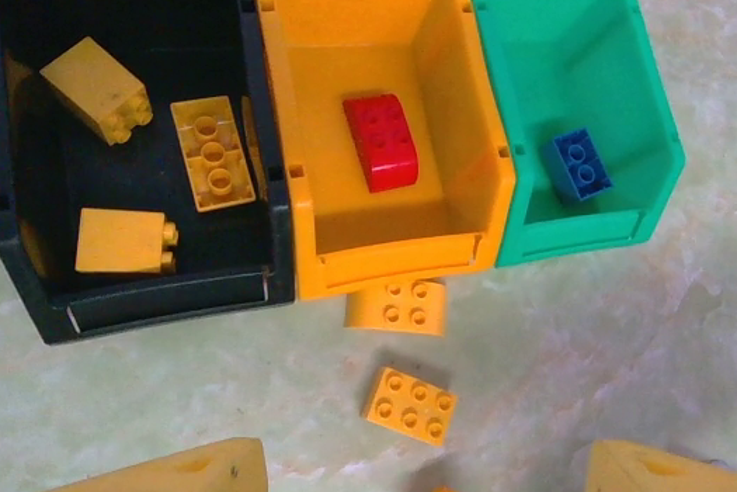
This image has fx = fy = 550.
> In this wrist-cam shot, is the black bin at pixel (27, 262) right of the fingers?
No.
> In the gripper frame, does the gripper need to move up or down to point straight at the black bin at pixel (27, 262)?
Down.
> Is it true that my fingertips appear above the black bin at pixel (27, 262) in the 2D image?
No.
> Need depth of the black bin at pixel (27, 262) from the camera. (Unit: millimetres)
Roughly 231 millimetres.
